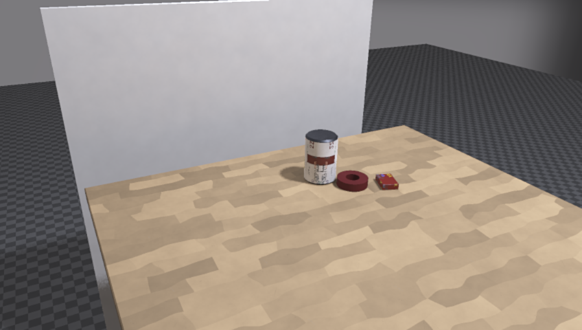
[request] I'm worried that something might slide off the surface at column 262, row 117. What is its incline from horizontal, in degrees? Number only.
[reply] 90
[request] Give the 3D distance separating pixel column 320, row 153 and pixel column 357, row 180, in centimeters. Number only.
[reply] 10
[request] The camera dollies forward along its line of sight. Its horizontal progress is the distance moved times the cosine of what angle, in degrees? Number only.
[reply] 25
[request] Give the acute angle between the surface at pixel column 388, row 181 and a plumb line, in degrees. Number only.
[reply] 89
